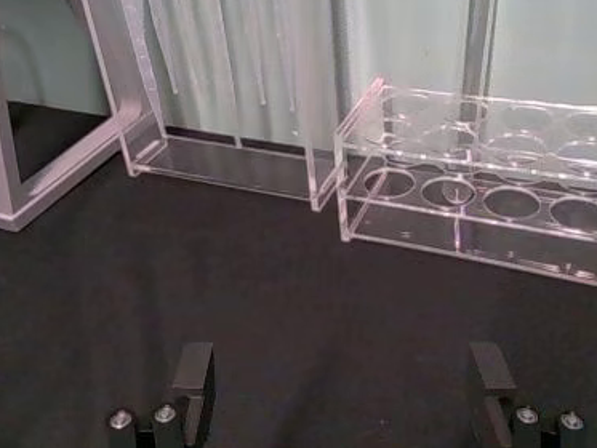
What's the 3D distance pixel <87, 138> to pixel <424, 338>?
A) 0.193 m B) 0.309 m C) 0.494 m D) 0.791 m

B)

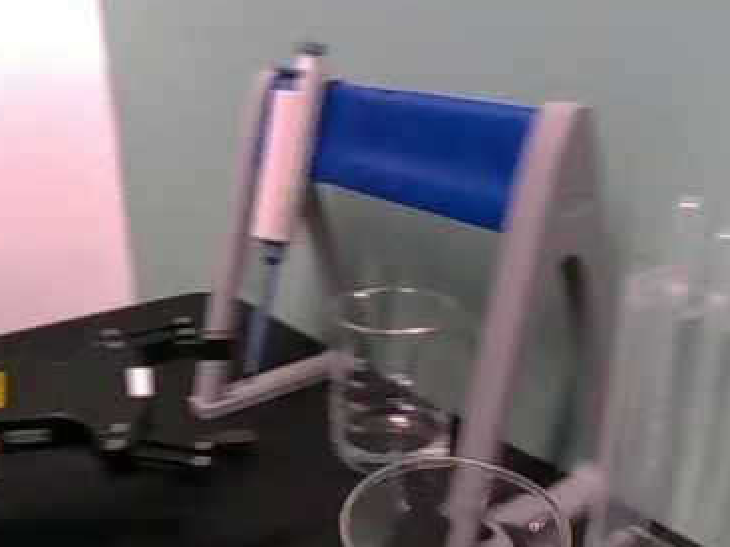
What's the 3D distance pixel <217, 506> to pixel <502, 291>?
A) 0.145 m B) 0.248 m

B)

